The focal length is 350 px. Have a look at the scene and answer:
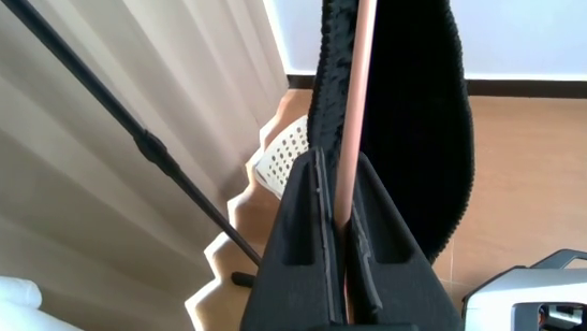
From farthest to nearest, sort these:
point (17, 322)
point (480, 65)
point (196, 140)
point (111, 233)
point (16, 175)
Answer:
point (480, 65) > point (196, 140) > point (111, 233) > point (16, 175) > point (17, 322)

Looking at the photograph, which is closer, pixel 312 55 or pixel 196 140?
pixel 196 140

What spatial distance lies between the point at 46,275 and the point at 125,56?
50.6 cm

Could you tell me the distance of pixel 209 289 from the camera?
4.263 ft

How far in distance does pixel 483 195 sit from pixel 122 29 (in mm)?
1262

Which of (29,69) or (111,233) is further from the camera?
(111,233)

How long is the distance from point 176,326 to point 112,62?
0.831m

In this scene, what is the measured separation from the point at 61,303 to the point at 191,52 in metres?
0.724

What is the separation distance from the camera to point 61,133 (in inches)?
27.87

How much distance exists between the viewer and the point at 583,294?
0.749 m

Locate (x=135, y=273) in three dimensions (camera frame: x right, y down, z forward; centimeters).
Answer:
(-43.4, 29.7, 96.6)

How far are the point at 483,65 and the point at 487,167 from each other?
411 mm

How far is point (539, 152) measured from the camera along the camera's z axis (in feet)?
4.297

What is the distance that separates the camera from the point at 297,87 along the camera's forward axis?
5.978ft

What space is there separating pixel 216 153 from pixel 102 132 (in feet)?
1.561

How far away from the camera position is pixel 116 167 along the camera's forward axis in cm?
84.7

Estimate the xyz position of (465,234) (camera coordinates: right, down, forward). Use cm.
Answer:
(60.4, 24.3, 120.9)

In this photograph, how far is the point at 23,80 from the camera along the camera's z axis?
0.634 meters

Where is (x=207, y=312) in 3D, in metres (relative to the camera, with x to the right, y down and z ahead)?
(-0.311, 0.530, 1.261)

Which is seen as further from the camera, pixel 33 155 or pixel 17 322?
pixel 33 155

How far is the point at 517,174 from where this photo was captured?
128.1cm

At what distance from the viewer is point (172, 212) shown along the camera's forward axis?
105.9cm

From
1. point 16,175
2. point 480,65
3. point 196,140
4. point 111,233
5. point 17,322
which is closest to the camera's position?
point 17,322
